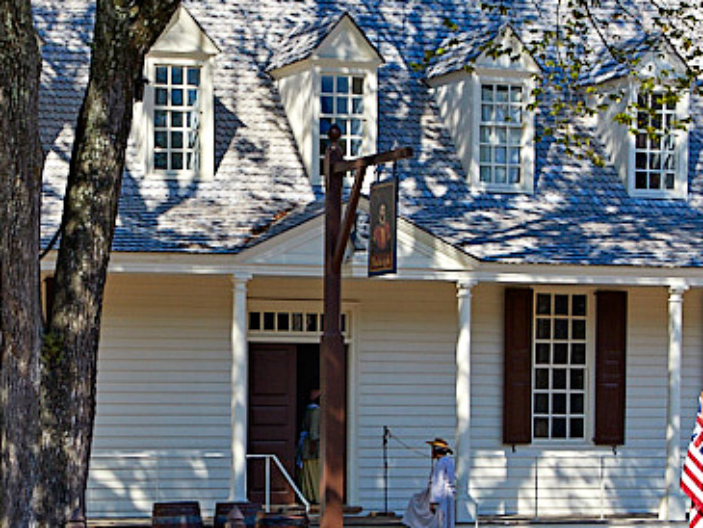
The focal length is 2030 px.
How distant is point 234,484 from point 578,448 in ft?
14.0

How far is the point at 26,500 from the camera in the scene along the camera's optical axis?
52.5 feet

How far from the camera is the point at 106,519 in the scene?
2070cm

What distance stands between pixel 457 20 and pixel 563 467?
5.43m

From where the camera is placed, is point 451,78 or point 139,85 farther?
point 451,78

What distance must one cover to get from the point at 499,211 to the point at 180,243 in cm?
402

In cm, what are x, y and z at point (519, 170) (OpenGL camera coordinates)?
(189, 106, -2317)

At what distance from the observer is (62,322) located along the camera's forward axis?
16.1m

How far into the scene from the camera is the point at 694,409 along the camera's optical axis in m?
23.1

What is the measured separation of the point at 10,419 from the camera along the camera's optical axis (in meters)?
15.9

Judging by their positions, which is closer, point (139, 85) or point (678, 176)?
point (139, 85)

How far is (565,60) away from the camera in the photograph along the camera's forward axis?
72.4ft

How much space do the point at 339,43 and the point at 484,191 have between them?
235 centimetres

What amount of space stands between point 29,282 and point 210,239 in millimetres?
4708

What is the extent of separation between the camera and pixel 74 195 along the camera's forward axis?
1631 centimetres

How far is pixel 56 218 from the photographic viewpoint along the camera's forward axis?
20.2 metres

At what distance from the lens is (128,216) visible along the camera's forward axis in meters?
20.7

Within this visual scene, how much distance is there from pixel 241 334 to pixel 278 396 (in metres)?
1.94

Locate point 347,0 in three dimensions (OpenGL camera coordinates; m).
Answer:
(-0.04, 3.10, -23.94)

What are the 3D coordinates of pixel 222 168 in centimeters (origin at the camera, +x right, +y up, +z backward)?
(-139, 102, -2185)
